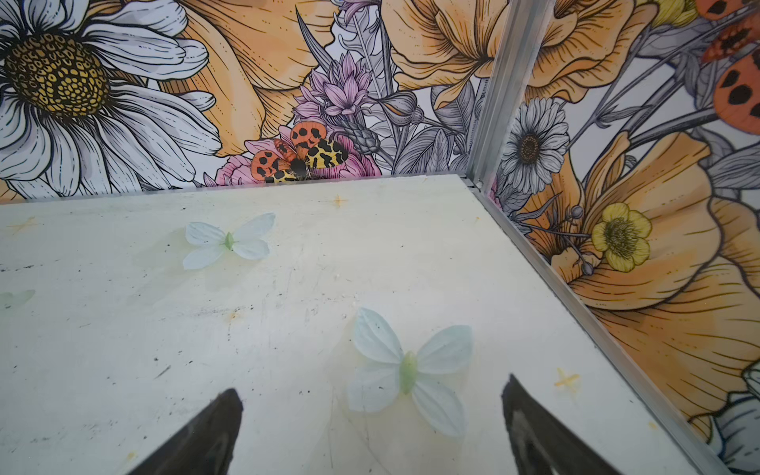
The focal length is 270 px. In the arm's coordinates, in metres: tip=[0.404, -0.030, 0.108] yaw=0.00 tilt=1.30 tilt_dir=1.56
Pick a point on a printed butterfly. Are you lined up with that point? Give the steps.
Printed butterfly: pixel (397, 373)
Going straight down, the gripper lands at: (367, 471)
Error right in the picture ≈ 0.023 m
Error up in the picture ≈ 0.057 m
Picture right, in the arm's axes = (cos(yaw), sin(yaw)) = (cos(0.00), sin(0.00)) = (1.000, 0.000)
Picture up, in the arm's axes = (-sin(yaw), cos(yaw)) = (0.000, 1.000)
Move = error right × picture right + error up × picture up = 0.023 × (1.000, 0.000) + 0.057 × (0.000, 1.000) = (0.023, 0.057) m
New position = tip + move = (0.404, -0.030) + (0.023, 0.057) = (0.427, 0.027) m
Length of the move = √(0.023² + 0.057²) = 0.061 m
Lined up (within 0.02 m)? 0.061 ≥ 0.02, so no
